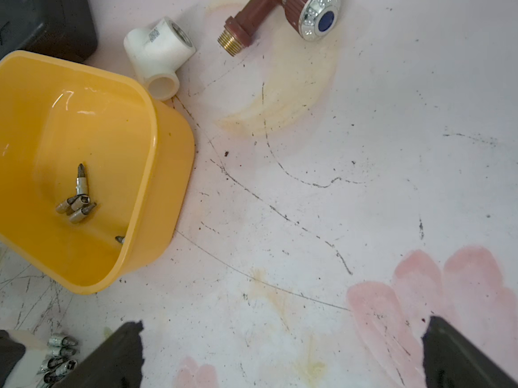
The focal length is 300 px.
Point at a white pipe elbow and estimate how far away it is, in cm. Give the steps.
Pixel: (158, 51)
Edge pixels: (134, 70), (193, 46)
Size in the image = sqrt((193 - 134)^2 + (70 - 46)^2) = 64 px
Physical size: about 5.8 cm
Distance = focal length * physical size / size in the image = 300 * 5.8 / 64 = 27.2 cm
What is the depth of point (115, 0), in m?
0.348
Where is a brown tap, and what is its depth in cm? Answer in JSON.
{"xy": [286, 0], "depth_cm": 22.9}
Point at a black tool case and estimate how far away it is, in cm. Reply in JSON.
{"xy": [4, 18], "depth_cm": 31.3}
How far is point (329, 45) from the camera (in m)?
0.246
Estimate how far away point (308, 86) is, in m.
0.249
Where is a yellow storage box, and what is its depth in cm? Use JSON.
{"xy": [170, 181], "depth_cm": 24.7}
